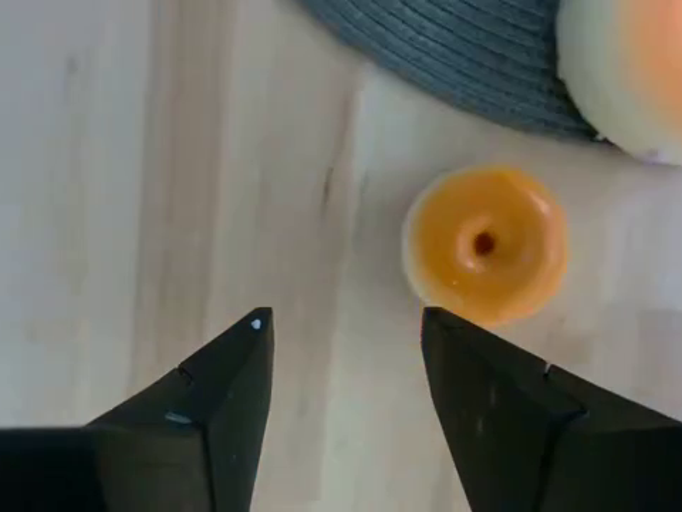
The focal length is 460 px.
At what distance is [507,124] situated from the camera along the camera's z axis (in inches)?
6.09

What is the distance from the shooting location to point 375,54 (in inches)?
5.95

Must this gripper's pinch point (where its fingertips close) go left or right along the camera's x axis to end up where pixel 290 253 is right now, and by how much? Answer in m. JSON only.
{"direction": "left", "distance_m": 0.021}

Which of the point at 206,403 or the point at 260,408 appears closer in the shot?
the point at 206,403

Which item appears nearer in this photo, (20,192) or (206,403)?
(206,403)

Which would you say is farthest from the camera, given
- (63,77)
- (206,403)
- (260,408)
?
(63,77)

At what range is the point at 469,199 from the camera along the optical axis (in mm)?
146

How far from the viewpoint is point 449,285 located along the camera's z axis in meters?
0.146

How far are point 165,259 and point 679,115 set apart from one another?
15.8 centimetres

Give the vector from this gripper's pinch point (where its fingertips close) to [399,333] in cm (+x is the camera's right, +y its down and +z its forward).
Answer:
(1.5, 0.8, 4.8)

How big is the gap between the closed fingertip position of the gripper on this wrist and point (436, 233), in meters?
0.052

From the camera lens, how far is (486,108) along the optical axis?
15.4cm

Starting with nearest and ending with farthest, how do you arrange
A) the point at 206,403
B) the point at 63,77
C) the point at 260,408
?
the point at 206,403, the point at 260,408, the point at 63,77

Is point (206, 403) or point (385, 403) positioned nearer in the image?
point (206, 403)

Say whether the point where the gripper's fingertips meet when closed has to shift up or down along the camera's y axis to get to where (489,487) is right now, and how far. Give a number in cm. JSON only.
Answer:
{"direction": "down", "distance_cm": 2.1}

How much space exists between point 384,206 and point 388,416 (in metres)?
0.071

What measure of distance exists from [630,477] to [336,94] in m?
0.130

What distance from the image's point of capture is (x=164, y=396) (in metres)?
0.062

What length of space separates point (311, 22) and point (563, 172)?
0.097 meters

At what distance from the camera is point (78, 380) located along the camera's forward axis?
0.499ft

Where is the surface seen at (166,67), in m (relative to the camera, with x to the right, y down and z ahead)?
(-0.057, -0.062, 0.147)

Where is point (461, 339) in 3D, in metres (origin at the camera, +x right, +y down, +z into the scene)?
(0.023, 0.016, 0.089)

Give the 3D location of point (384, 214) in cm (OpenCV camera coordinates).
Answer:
(1.4, -1.4, 15.5)

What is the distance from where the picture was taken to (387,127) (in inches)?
6.04

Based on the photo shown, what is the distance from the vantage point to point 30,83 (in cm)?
14.5

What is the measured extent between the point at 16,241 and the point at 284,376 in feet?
0.331
